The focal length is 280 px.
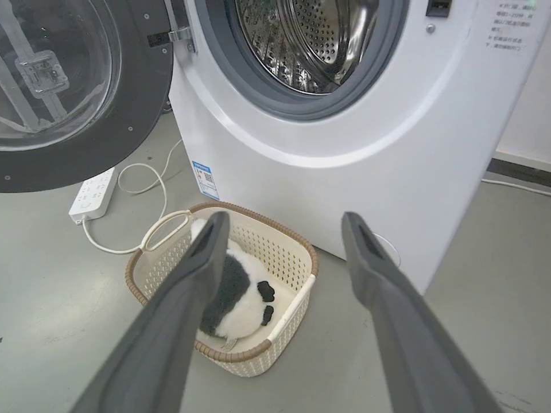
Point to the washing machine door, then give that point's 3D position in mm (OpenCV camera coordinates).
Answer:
[84, 155], at (-339, -91, 494)

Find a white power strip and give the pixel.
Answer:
(92, 194)

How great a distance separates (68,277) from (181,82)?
529 mm

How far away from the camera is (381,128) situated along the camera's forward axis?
39.1cm

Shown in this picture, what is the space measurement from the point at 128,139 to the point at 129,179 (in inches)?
19.32

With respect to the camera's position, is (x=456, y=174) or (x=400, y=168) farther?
(x=400, y=168)

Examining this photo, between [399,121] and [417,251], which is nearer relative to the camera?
[399,121]

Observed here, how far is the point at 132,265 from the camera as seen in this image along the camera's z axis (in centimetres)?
48.0

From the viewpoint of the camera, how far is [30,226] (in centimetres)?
82.3

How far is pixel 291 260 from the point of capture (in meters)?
0.536

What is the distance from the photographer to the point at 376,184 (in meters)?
0.432

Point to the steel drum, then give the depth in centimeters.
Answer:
[313,40], 73.9 centimeters

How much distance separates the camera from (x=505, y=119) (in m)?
0.285

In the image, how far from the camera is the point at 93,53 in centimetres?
42.8

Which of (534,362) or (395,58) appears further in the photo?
(534,362)

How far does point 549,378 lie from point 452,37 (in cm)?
54.5

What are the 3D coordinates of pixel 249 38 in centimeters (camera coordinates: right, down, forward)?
(-5.0, -32.2, 53.4)

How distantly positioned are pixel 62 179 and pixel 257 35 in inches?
18.25

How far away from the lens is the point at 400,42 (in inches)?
12.56

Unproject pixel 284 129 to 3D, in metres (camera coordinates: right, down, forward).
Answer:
(0.017, -0.137, 0.502)
